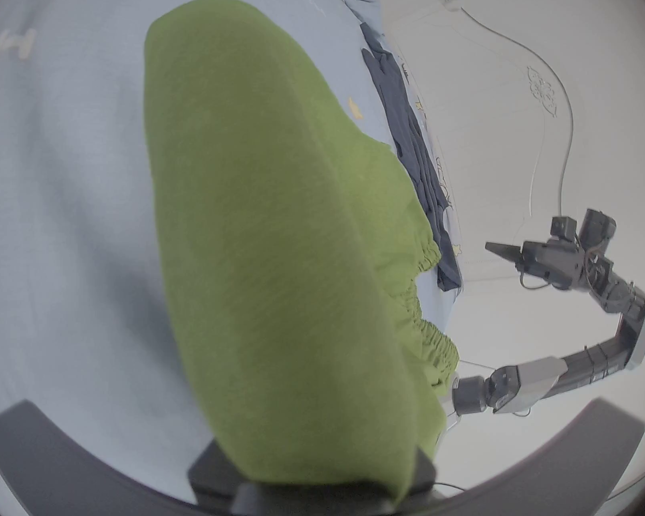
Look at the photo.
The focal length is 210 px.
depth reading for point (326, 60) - 20 cm
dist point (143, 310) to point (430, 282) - 46 cm
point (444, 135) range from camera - 70 cm
